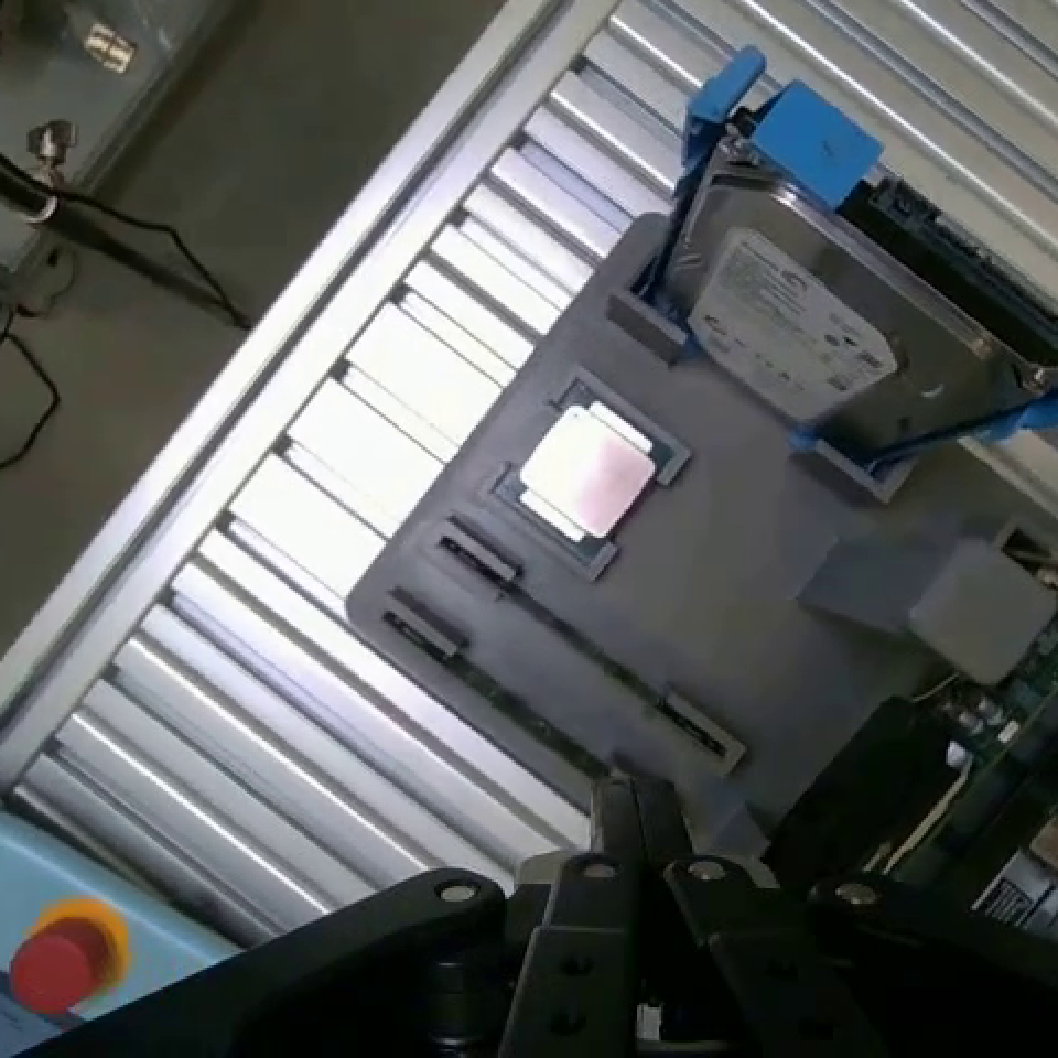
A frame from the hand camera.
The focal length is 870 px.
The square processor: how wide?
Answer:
About 0.043 metres.
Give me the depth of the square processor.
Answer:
About 0.336 metres.
